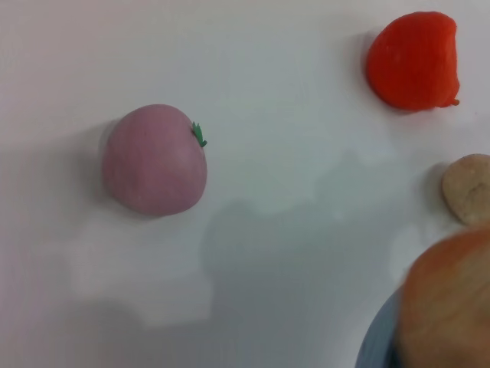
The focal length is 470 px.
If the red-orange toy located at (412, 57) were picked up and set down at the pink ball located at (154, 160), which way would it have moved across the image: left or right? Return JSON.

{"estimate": "left"}

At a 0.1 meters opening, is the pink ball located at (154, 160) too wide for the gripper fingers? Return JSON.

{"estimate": false}

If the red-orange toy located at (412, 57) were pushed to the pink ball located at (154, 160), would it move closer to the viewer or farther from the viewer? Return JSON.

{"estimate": "closer"}

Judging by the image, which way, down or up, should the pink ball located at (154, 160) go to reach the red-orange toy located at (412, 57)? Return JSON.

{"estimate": "up"}

